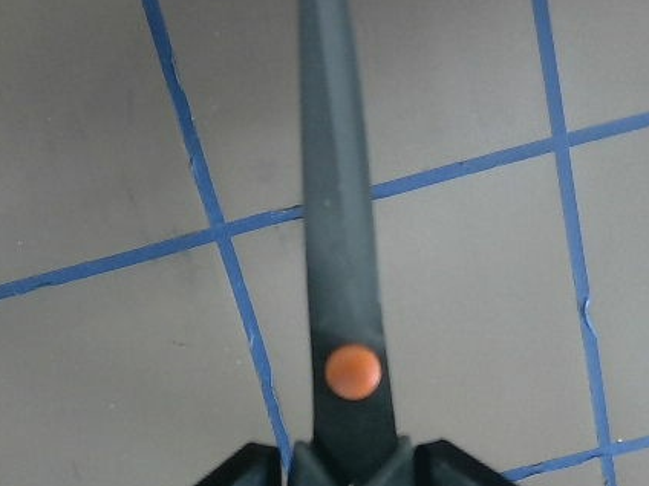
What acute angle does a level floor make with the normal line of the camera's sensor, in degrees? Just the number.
77

